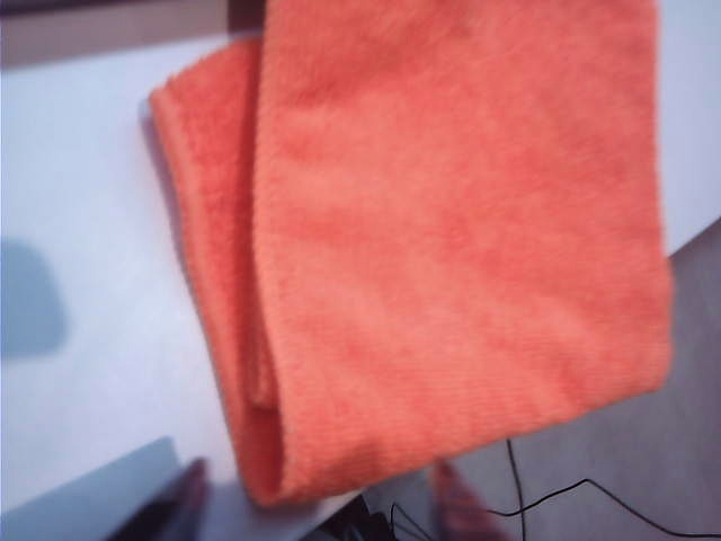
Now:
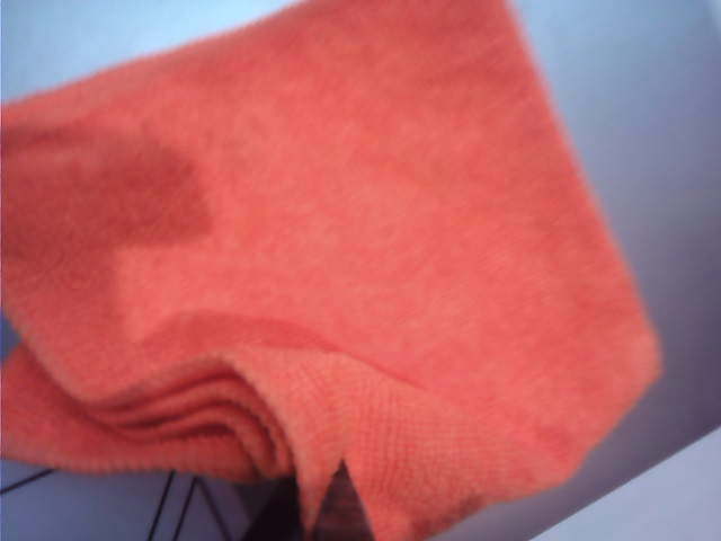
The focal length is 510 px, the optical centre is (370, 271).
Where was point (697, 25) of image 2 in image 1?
out of view
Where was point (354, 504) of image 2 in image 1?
on the gripper
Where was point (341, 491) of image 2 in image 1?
on the gripper
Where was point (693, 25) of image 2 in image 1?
out of view
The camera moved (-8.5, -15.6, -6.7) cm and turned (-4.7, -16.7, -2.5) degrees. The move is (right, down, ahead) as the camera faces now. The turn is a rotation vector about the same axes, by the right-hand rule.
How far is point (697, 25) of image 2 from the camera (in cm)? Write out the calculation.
In image 1: out of view, so can't triangulate
Depth by eye ≈ 19.1 cm
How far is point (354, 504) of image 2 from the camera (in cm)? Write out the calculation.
In image 1: it moves with the camera, so can't triangulate
Depth by eye ≈ 8.2 cm
